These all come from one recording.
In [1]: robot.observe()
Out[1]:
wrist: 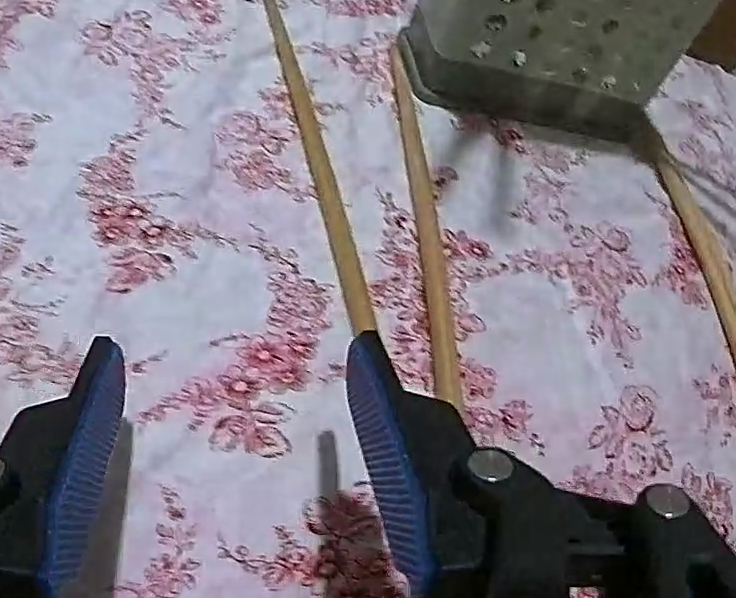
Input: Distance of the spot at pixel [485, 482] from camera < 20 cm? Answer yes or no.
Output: yes
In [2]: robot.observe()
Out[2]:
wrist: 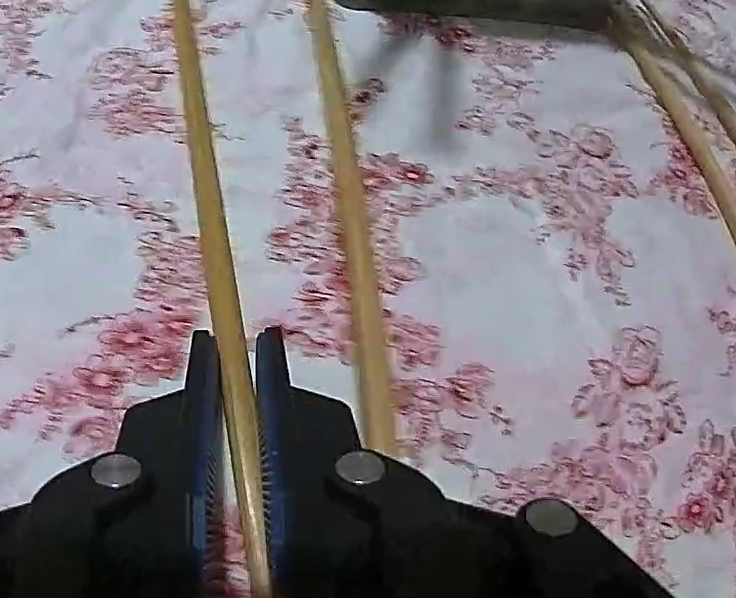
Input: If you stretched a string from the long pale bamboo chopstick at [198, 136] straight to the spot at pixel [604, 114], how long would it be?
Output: 14.7 cm
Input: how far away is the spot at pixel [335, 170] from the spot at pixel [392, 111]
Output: 3.3 cm
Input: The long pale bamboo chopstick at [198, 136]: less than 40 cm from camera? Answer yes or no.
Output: yes
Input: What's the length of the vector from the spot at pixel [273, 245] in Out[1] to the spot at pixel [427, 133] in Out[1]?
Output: 9.4 cm
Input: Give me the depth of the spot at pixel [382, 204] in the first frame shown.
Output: 21.4 cm
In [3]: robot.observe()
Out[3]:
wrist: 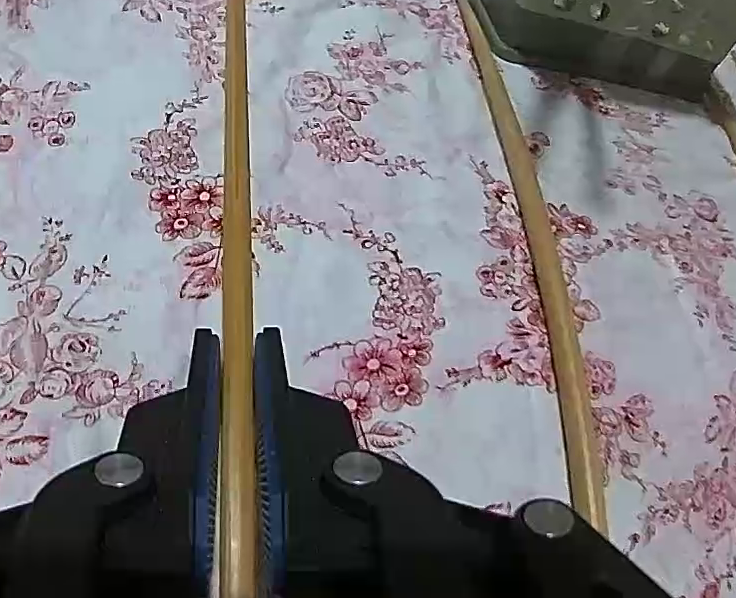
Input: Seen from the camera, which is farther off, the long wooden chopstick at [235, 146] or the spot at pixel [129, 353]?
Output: the long wooden chopstick at [235, 146]
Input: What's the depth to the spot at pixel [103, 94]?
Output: 15.8 cm
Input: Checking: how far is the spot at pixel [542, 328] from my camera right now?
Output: 16.3 cm
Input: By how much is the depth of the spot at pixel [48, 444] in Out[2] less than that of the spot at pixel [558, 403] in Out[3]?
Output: 4.1 cm
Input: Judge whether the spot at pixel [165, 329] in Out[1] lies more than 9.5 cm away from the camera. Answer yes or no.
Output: yes
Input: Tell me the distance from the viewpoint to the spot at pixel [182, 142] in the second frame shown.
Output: 15.7 cm
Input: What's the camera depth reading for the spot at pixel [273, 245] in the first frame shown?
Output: 18.8 cm
